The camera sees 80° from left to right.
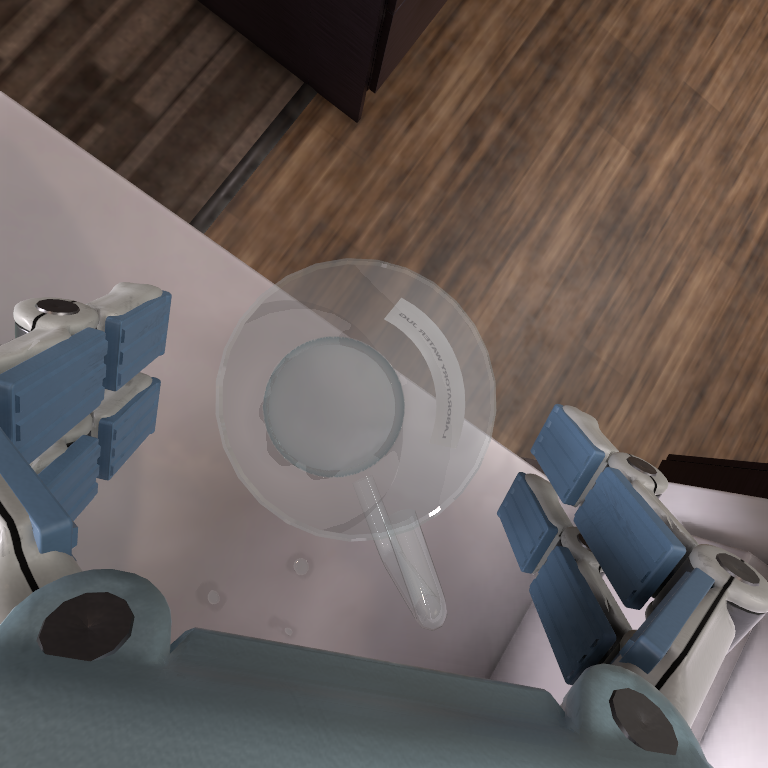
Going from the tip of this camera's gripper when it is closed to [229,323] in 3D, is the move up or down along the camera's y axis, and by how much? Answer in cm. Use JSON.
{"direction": "up", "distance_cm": 4.7}

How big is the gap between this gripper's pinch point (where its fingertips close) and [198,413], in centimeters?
15.6

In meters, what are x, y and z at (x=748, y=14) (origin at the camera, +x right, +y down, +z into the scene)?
(1.164, -1.180, 1.463)

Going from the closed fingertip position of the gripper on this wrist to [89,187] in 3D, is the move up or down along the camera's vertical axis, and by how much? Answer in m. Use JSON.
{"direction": "up", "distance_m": 0.125}

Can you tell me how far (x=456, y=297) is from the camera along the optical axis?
1210mm

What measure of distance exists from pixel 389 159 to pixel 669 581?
50.21 inches

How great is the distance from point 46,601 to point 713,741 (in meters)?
0.247

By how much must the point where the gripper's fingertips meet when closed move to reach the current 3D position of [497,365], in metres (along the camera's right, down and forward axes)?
(0.311, -0.059, 1.068)

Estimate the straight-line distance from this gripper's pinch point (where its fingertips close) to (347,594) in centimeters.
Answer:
17.3

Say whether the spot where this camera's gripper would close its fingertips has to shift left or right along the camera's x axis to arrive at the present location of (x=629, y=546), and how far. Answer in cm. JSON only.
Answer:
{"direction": "right", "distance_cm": 6.4}

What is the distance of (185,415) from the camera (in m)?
0.267

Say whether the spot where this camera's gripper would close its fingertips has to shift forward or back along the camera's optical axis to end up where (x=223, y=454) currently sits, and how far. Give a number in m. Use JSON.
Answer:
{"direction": "forward", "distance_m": 0.121}

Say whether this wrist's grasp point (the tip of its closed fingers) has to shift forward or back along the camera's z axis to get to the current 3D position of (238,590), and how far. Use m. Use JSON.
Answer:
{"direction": "forward", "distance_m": 0.117}

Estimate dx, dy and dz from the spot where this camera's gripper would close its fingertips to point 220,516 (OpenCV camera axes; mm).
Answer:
(-86, 67, 118)

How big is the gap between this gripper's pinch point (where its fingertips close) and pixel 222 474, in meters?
0.153

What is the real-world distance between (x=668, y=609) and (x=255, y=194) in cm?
122.8

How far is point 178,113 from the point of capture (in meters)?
1.114

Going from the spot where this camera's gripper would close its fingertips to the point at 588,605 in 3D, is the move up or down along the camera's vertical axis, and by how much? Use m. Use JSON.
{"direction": "down", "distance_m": 0.044}

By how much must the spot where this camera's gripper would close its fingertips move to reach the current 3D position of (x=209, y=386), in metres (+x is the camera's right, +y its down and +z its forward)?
(-0.094, -0.009, 0.122)

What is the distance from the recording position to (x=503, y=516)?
160 millimetres
